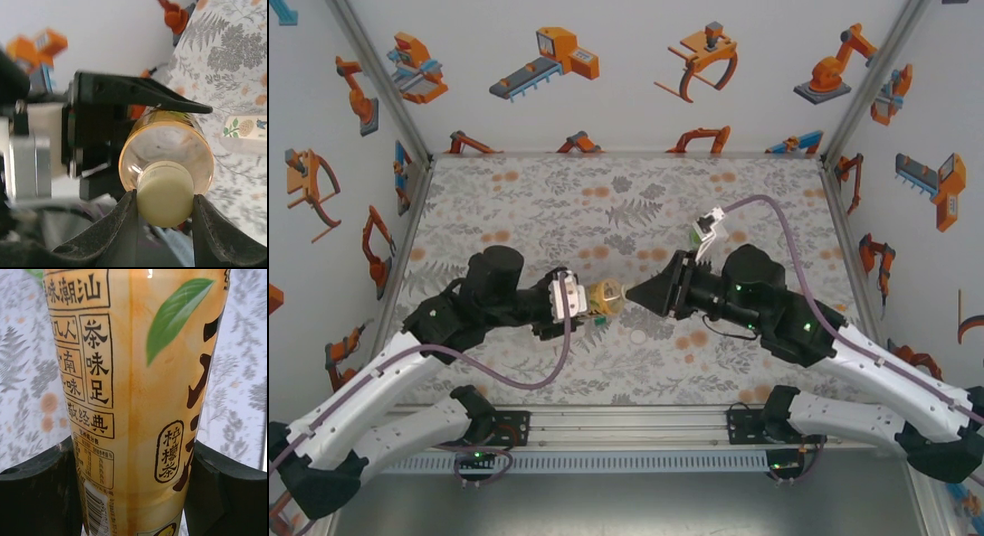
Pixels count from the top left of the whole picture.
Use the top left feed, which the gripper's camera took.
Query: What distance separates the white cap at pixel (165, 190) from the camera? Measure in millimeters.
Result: 131 mm
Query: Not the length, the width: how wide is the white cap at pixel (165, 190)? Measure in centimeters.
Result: 2.7 cm
